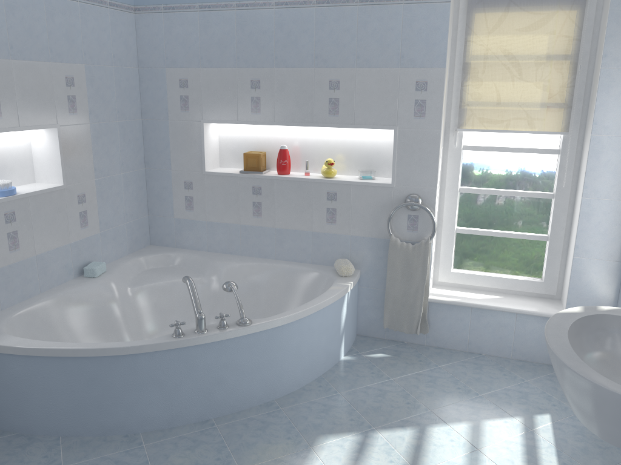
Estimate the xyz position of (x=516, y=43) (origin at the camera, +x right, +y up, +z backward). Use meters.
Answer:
(1.13, 1.04, -2.95)

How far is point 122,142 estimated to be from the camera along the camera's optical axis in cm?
347

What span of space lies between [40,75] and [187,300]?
5.04ft

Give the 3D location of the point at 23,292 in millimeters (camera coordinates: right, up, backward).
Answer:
(-1507, -317, -2829)

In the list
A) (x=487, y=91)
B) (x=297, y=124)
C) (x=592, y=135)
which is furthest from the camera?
(x=297, y=124)

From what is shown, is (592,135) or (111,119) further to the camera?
(111,119)

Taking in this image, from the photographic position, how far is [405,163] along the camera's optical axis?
3135mm

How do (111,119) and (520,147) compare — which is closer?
(520,147)

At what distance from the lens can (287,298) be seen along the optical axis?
343 centimetres

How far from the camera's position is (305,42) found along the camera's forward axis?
315cm

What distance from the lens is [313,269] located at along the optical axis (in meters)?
3.41

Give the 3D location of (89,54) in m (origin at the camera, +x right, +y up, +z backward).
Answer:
(-1.28, 1.03, -3.11)

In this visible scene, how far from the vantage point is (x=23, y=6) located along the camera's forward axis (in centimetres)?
266

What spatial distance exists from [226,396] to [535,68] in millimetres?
2384

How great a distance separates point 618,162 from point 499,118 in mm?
657

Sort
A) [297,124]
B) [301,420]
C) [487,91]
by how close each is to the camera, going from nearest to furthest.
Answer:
1. [301,420]
2. [487,91]
3. [297,124]

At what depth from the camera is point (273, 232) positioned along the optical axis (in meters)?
3.52

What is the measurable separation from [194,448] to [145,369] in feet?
1.36

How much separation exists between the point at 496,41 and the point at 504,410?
1977mm

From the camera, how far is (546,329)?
1.65m

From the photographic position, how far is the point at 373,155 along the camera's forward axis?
3.38m

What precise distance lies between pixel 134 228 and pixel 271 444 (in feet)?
6.21

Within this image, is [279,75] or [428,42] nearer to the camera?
[428,42]
